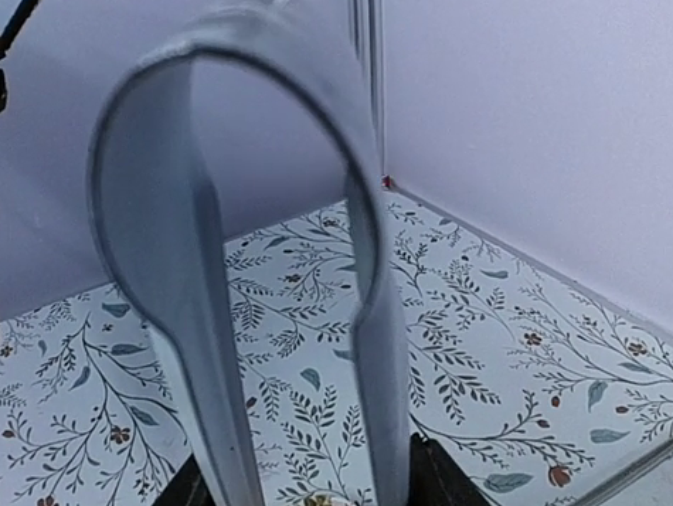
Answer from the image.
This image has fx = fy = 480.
lens-to-pixel (629,13) distance - 30.3 centimetres.
line length pixel (517,26) to pixel (523,282) - 24.1 centimetres.
depth at pixel (339,364) - 35.7 centimetres.
pixel (245,124) depth estimate - 53.9 centimetres.
estimated depth of pixel (541,160) - 43.2 centimetres.
pixel (517,26) depth from viewpoint - 39.9 centimetres.
more remote of pixel (422,345) and pixel (523,282) - Pixel (523,282).
range pixel (422,345) to pixel (541,160) - 21.5 centimetres.
